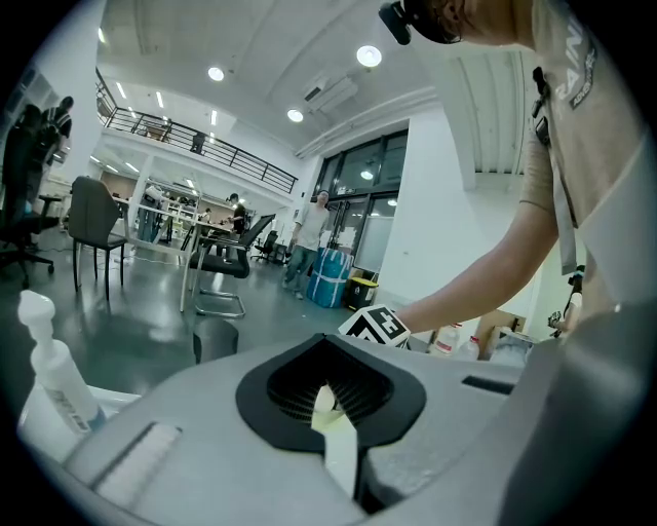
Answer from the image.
The distance between the lens and the surface at [365, 234] is 3.6 m.
The straight-line distance between the surface at [407, 224] and the surface at [442, 255] is 0.8 m.
From the viewpoint of this photo, the surface at [383, 223] is 3.3 m away.
The z-distance from the camera to the surface at [443, 272] is 2.0 m.
When the surface at [218, 268] and the surface at [407, 224] are compared by camera distance, the farther is the surface at [407, 224].
In this photo, of the surface at [403, 150] and the surface at [442, 255], the more distant one is the surface at [403, 150].
